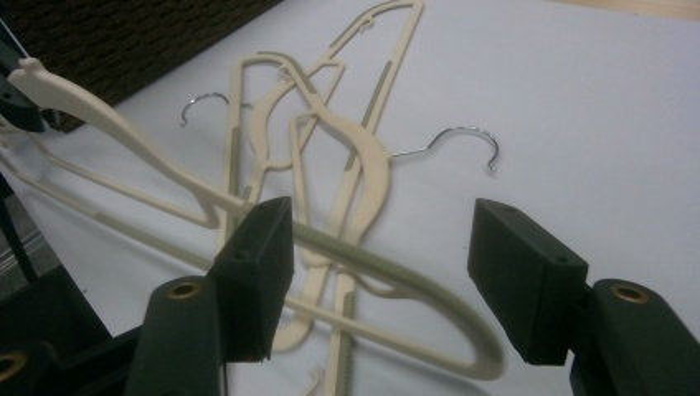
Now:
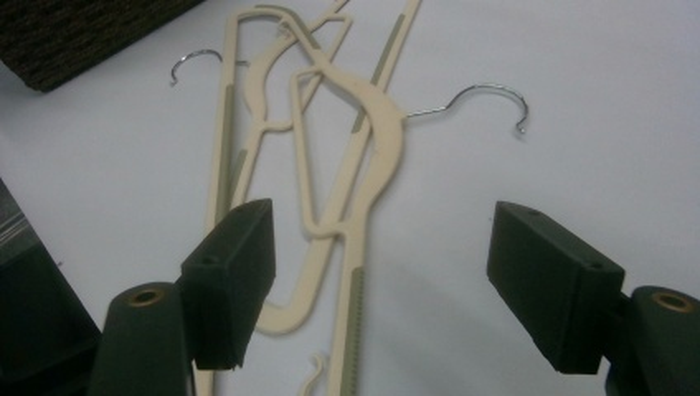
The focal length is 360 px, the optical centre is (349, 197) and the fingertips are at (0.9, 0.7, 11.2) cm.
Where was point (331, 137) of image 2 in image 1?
[326, 176]
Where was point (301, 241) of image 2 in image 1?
[300, 269]
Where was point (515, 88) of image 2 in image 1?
[488, 129]
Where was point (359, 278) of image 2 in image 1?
[350, 302]
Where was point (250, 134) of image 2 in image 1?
[254, 172]
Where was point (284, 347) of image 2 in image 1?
[286, 363]
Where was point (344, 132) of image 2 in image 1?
[337, 170]
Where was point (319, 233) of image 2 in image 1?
[316, 262]
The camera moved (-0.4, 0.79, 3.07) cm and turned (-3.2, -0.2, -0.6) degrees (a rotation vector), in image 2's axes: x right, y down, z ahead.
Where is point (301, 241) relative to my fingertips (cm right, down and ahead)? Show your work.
Same point in image 1: (300, 269)
Lens distortion: small
Without the rotation = (300, 269) rotated by (3.2, 0.2, 0.6) degrees = (301, 248)
Disparity in y = 248 − 241 = 7 px, too small to triangulate
Depth by eye ≈ 20.4 cm
Right of the camera = (x − centre x) × depth / focal length = (301 − 349) × 20.4 / 360 = -2.7 cm
Down from the camera = (y − centre y) × depth / focal length = (241 − 197) × 20.4 / 360 = 2.5 cm
From the fingertips = (right, down, depth) − fingertips = (-2.7, 2.5, 20.4) − (0.9, 0.7, 11.2) = (-3.6, 1.8, 9.2) cm
Between the fingers? no
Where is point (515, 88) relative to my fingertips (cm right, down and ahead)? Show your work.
Same point in image 1: (488, 129)
Lens distortion: small
Without the rotation = (488, 129) rotated by (3.2, 0.2, 0.6) degrees = (492, 109)
Disparity in x = 492 − 515 = -23 px
Pixels from centre = 492 − 349 = 143 px
Depth = (focal length × move right − pixels from centre × move ahead) / disparity = (360 × (-0.4) − 143 × 3.07) / (-23) = (-144 − 439.01) / (-23) = -583.01 / (-23) = 25.3 cm
Right of the camera ≈ 11.8 cm
Down from the camera ≈ -7.8 cm
From the fingertips = (right, down, depth) − fingertips = (11.8, -7.8, 25.3) − (0.9, 0.7, 11.2) = (10.9, -8.5, 14.1) cm
Between the fingers? no
